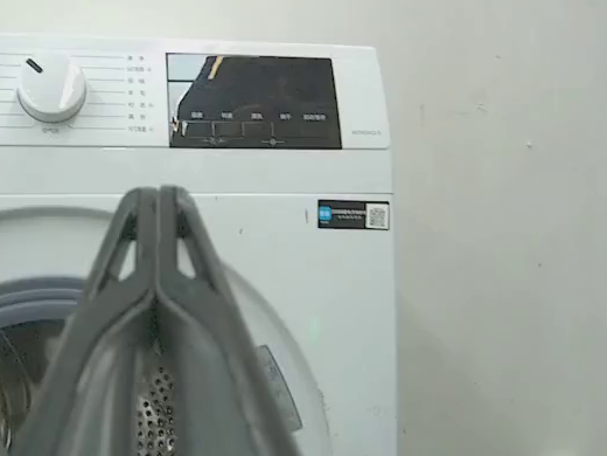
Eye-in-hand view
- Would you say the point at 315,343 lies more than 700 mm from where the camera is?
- No
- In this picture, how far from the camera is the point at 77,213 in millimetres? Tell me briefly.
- The scene depth at the point at 77,213 is 450 mm.
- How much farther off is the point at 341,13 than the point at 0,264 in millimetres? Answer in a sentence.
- Along the optical axis, the point at 341,13 is offset behind the point at 0,264 by 618 mm.
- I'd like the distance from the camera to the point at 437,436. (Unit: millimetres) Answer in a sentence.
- Looking through the camera, the point at 437,436 is about 1209 mm away.
